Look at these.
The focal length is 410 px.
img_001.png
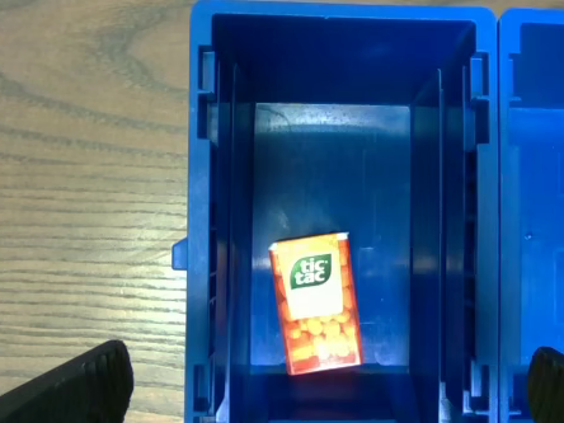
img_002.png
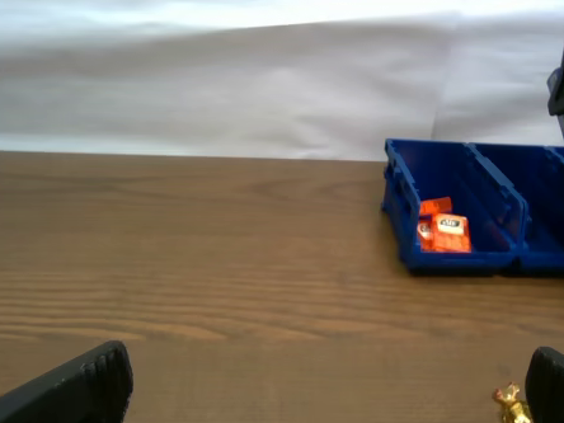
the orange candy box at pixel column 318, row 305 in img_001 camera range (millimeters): 188
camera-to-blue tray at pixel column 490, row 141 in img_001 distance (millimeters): 124
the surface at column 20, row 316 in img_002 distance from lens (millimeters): 347
